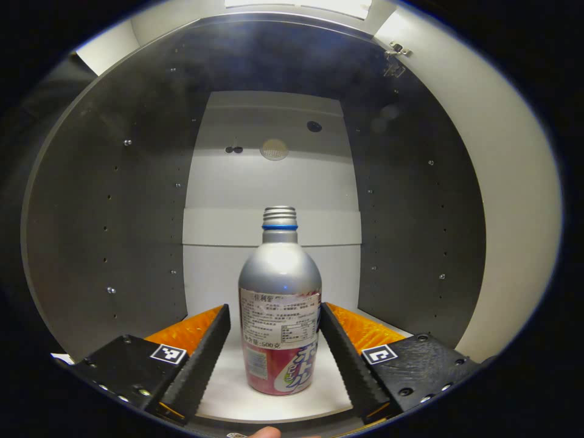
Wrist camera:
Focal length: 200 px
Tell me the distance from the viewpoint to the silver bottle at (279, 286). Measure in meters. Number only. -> 0.109
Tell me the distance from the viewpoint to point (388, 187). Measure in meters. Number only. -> 0.279
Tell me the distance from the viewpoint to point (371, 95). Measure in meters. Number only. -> 0.277
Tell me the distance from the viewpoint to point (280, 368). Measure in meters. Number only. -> 0.098
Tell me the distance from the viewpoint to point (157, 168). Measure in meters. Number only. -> 0.209
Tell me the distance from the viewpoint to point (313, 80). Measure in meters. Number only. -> 0.350
